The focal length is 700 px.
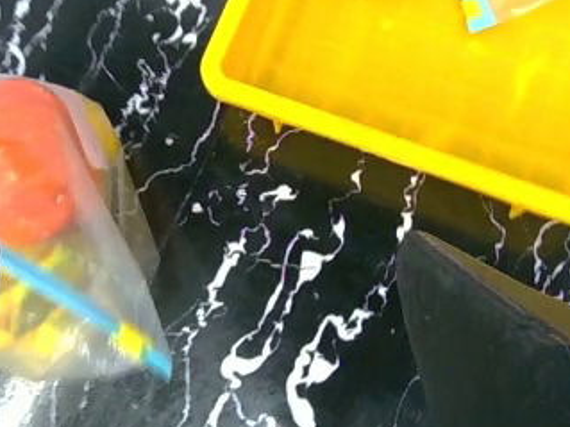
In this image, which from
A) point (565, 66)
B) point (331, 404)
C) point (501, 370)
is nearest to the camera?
point (501, 370)

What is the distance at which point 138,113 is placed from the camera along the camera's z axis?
0.460 m

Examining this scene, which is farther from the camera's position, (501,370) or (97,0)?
(97,0)

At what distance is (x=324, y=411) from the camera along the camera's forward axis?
16.74 inches

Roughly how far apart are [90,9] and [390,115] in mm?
220

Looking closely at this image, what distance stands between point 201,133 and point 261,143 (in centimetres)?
4.1

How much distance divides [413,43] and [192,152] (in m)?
0.161

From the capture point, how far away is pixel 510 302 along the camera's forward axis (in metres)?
0.108

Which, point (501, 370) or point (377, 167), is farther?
point (377, 167)

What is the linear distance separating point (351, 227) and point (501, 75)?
0.136 m

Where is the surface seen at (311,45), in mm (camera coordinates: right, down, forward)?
(17, -111, 462)

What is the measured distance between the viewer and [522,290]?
113mm

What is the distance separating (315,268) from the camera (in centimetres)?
43.9

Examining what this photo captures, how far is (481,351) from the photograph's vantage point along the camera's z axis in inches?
4.41

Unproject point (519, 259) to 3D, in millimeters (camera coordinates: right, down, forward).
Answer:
(138, 27, 437)

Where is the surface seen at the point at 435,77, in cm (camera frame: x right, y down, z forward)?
(9.5, -8.7, 45.6)

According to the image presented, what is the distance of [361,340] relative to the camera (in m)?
0.432

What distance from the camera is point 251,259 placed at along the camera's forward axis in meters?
0.442

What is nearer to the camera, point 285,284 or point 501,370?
point 501,370

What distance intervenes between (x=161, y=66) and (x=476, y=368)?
0.390 meters

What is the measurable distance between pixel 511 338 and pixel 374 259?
1.114ft

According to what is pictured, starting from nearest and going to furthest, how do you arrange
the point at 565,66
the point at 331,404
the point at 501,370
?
the point at 501,370
the point at 331,404
the point at 565,66

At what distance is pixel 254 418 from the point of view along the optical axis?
16.76 inches
